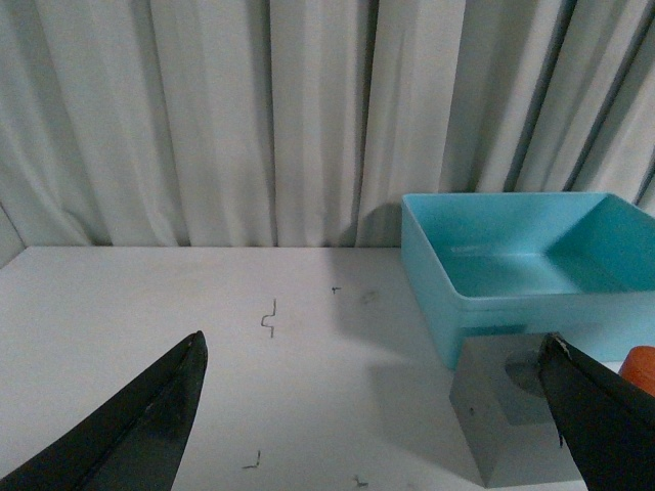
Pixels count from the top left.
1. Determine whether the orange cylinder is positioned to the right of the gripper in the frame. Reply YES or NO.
YES
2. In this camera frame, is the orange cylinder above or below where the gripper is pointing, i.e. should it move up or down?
Down
